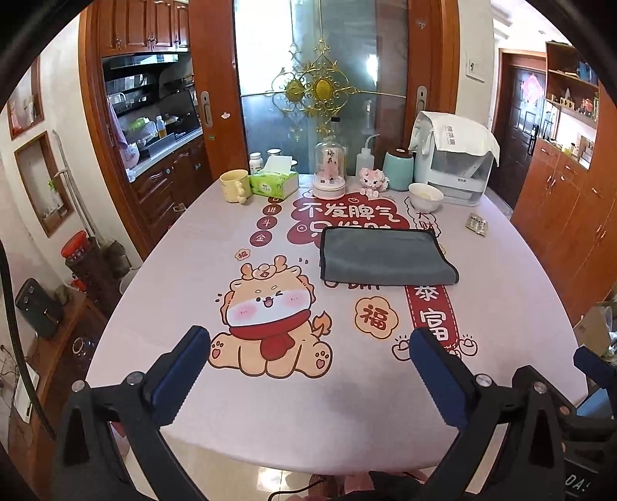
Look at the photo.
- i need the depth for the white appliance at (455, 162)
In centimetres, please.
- 60.5 cm
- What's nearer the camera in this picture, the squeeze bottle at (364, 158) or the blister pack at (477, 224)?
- The blister pack
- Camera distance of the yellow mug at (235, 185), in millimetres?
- 672 mm
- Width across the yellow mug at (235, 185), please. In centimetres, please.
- 8.7 cm
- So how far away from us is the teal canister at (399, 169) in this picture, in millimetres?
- 712 mm
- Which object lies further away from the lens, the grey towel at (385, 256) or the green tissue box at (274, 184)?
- The green tissue box
